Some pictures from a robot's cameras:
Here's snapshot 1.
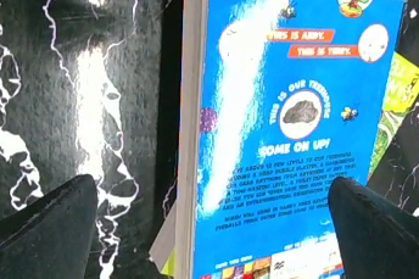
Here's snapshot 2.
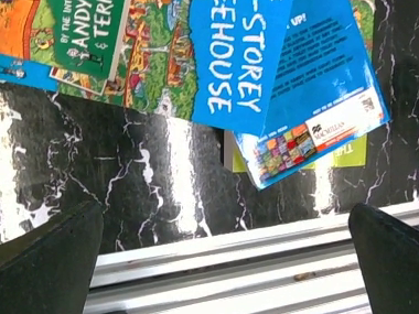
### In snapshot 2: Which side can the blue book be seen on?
right

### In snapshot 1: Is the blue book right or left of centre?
right

